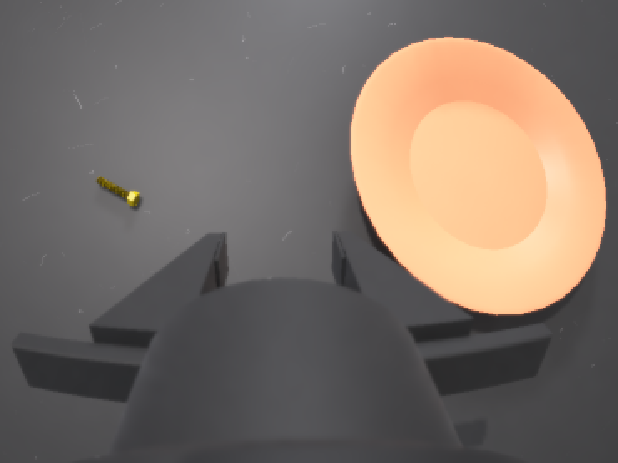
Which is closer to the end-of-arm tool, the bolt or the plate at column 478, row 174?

The bolt.

